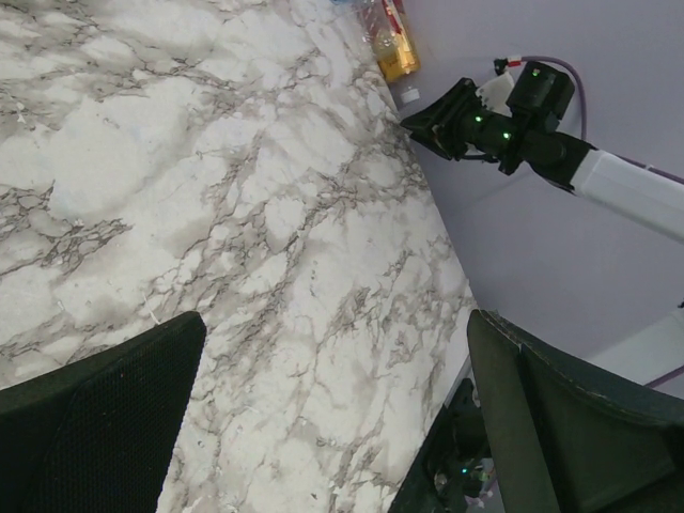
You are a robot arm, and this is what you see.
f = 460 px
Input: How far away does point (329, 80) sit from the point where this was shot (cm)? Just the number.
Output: 63.9
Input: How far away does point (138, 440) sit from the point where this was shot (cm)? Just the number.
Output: 10.5
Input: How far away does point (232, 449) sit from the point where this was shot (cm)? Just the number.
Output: 37.0
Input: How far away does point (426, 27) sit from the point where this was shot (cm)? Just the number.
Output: 76.6
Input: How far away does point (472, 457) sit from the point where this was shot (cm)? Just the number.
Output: 62.1
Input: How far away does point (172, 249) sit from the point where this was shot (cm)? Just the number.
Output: 37.6
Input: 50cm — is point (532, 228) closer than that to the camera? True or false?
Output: false
